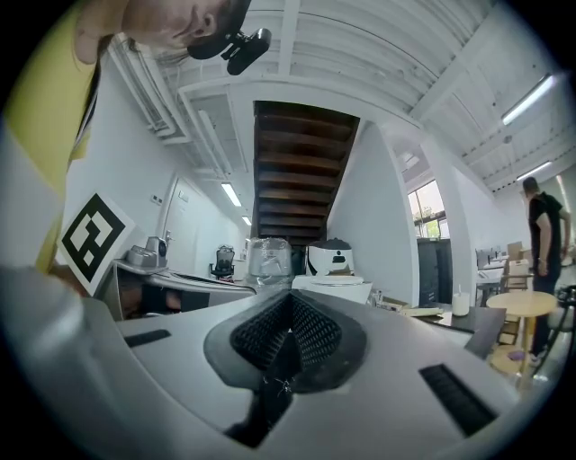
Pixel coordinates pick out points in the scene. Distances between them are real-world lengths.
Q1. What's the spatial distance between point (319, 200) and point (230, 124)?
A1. Approximately 178.9 cm

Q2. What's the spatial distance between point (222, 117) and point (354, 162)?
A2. Approximately 194.3 cm

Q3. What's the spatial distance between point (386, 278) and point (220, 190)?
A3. Approximately 383.9 cm

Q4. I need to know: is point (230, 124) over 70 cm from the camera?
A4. Yes

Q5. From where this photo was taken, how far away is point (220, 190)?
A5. Approximately 332.9 cm

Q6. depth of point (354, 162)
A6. Approximately 174.8 cm

